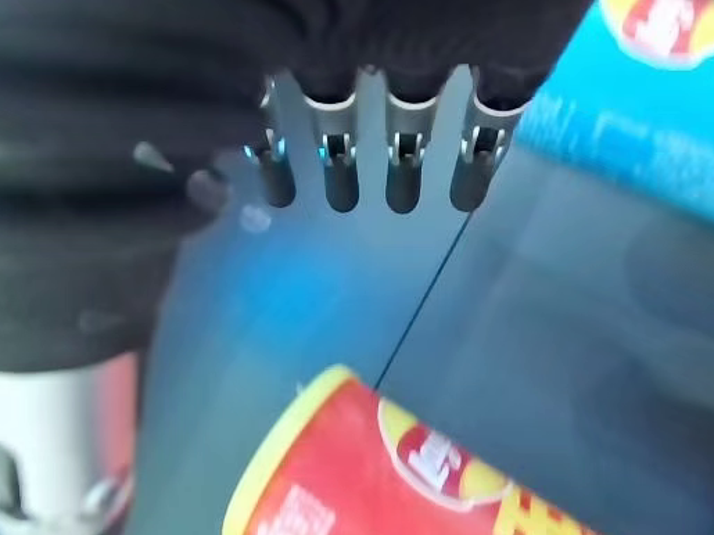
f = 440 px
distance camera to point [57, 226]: 6.3 cm
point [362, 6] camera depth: 6.3 cm
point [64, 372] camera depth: 7.9 cm
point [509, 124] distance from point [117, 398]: 12.0 cm
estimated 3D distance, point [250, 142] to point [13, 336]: 4.9 cm
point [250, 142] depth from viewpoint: 7.5 cm
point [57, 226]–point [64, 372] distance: 3.0 cm
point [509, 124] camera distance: 12.5 cm
